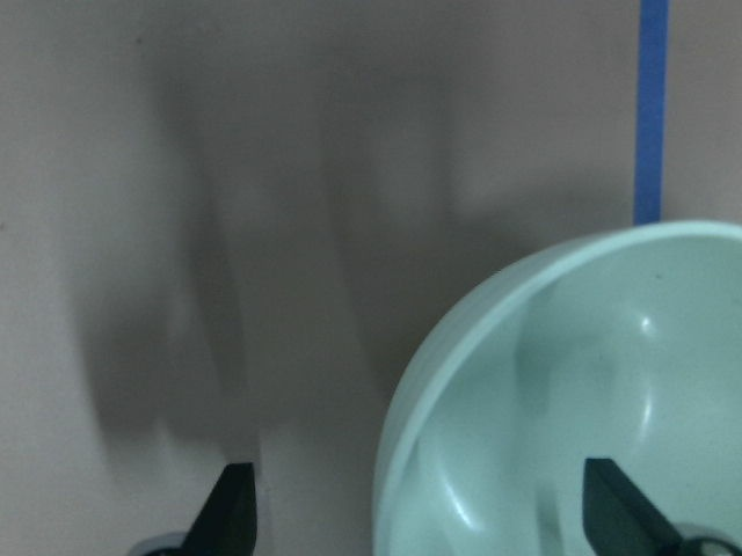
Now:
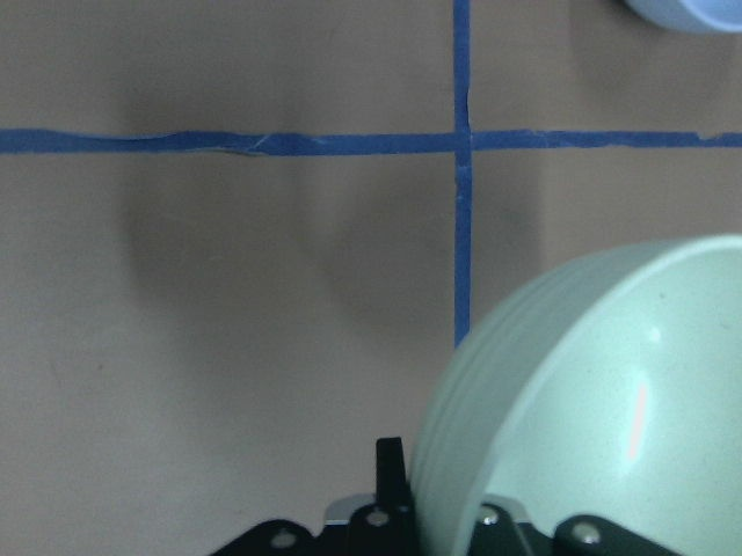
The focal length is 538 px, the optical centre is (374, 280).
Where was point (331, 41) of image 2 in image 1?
out of view
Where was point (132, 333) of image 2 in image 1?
[55, 164]
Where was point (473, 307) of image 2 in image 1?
[668, 151]
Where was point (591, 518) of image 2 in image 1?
on the gripper
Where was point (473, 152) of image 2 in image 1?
out of view
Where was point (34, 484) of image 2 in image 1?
out of view
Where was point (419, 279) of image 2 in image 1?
[574, 92]
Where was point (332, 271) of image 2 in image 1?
[417, 66]
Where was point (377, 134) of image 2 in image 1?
out of view
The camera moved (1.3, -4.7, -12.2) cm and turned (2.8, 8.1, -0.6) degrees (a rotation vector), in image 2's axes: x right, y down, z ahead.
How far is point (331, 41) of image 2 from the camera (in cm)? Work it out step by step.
In image 1: out of view, so can't triangulate
Estimated depth ≈ 25.4 cm
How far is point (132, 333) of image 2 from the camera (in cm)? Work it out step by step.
In image 1: (55, 164)
Lens distortion: small
With the camera's turn undone = (55, 164) rotated by (-2.8, -8.1, 0.6) degrees = (-53, 177)
Disparity in x = -53 − 132 = -185 px
Pixels from centre = -53 − 374 = -427 px
Depth = (focal length × move right − pixels from centre × move ahead) ÷ disparity = (538 × 1.3 − (-427) × (-12.2)) ÷ (-185) = (699.4 − 5209.4) ÷ (-185) = -4510 ÷ (-185) = 24.4 cm
